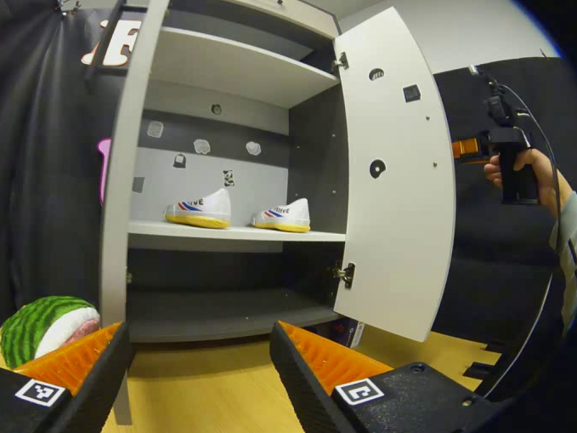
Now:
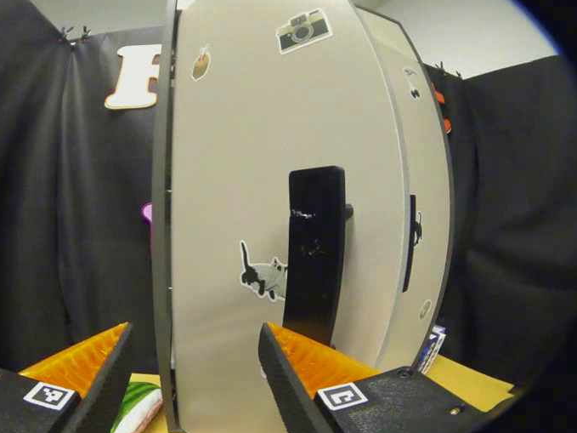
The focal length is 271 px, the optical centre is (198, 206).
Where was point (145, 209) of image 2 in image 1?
[101, 145]
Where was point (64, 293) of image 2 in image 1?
[11, 224]
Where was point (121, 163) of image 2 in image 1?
[84, 108]
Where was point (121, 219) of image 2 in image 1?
[75, 155]
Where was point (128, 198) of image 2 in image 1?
[85, 139]
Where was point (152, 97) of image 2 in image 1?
[122, 58]
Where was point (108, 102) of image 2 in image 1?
[84, 58]
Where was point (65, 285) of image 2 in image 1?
[13, 216]
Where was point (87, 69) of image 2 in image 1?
[71, 35]
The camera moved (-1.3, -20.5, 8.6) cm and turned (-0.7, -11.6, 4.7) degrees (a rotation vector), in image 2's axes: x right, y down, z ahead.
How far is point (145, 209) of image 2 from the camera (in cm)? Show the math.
Match in image 1: (101, 145)
Lens distortion: too large to triangulate
Depth by eye: about 73.4 cm
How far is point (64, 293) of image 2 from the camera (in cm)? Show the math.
Match in image 1: (11, 224)
Lens distortion: too large to triangulate
Depth by eye: about 72.5 cm
